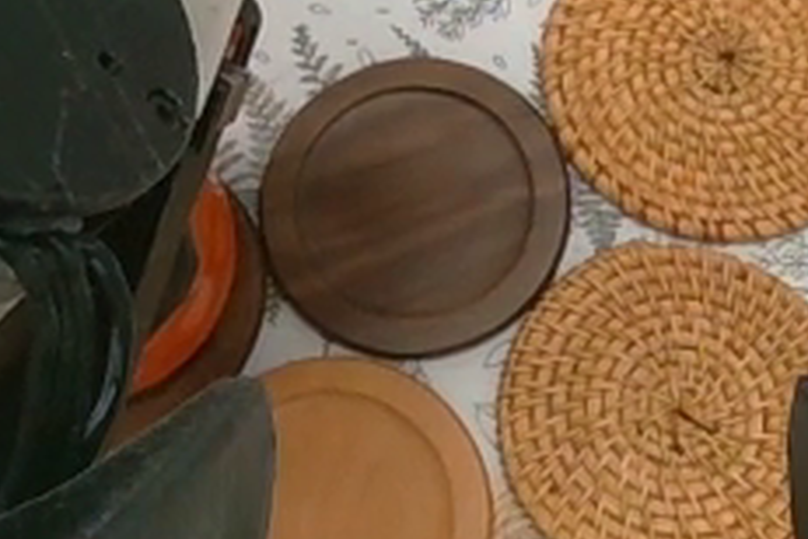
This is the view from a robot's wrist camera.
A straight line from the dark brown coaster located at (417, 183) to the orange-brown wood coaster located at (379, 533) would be 3.9 in long.
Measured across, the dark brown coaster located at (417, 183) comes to 3.5 in.
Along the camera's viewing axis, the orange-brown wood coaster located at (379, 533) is 14.7 in out.
